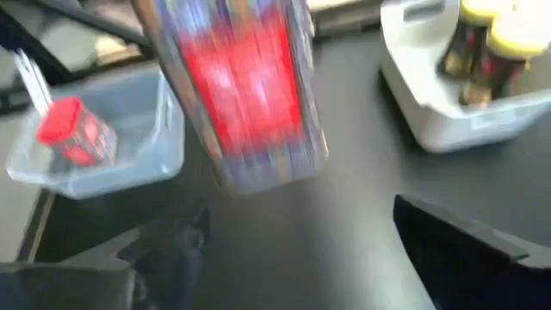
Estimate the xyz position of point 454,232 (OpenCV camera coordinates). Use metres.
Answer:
(0.048, 0.021, 0.076)

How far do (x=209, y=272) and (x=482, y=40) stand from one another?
41.4 cm

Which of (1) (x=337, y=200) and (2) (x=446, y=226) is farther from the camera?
(1) (x=337, y=200)

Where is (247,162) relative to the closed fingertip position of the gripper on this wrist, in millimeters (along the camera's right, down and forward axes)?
(-23, -17, -2)

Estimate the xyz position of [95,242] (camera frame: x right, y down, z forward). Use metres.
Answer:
(-0.243, 0.112, 0.366)

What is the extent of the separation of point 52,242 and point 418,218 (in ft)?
1.531

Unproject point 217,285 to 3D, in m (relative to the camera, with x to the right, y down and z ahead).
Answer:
(-0.070, 0.142, 0.310)

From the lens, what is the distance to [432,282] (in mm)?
85

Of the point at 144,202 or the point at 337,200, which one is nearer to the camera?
the point at 337,200

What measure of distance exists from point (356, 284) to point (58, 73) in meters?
0.553

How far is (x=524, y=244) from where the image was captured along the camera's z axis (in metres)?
0.067

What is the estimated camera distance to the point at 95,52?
0.566 metres

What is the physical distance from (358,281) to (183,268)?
0.252 m

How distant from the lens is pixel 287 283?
298 millimetres

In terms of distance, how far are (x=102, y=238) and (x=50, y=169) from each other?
0.423 ft

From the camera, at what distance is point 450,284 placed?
0.078m

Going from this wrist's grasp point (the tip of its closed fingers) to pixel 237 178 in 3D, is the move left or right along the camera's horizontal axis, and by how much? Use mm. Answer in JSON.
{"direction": "left", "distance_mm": 28}

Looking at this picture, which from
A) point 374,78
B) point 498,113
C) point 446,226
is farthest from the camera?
point 374,78

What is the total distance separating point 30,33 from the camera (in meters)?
0.416

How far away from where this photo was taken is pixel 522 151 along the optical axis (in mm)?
329

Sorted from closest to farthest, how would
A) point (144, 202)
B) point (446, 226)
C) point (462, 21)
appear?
point (446, 226) < point (462, 21) < point (144, 202)

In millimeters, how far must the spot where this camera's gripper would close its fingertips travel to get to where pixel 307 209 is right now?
235

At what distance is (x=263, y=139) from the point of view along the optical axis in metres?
0.101

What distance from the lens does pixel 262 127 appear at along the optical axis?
0.319 feet

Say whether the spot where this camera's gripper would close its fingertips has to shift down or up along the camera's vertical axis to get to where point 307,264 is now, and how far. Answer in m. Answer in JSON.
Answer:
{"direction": "down", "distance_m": 0.099}

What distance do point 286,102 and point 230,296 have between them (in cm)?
27.5

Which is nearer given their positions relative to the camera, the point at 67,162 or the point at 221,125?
the point at 221,125
